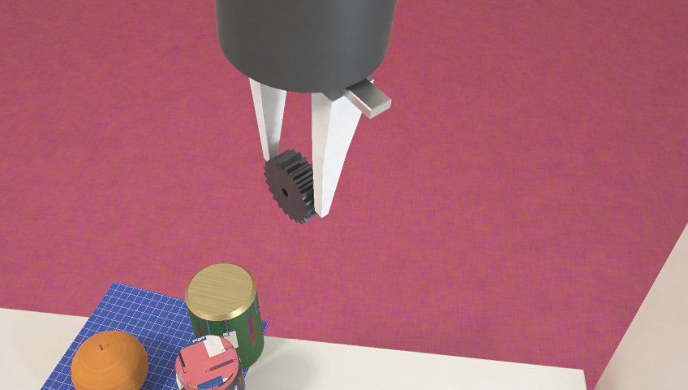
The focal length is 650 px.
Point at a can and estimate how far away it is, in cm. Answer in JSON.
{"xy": [227, 309], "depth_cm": 65.5}
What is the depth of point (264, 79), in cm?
29.3
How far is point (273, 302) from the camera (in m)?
1.608
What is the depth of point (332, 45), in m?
0.276
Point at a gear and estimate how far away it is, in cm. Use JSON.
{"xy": [292, 184], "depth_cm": 40.1}
